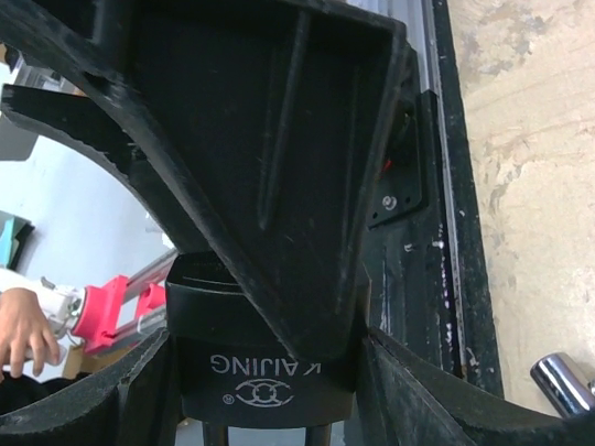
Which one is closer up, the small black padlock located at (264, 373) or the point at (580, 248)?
The small black padlock located at (264, 373).
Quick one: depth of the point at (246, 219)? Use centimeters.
Approximately 10.5 cm.
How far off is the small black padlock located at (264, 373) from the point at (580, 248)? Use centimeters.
Approximately 27.4 cm.
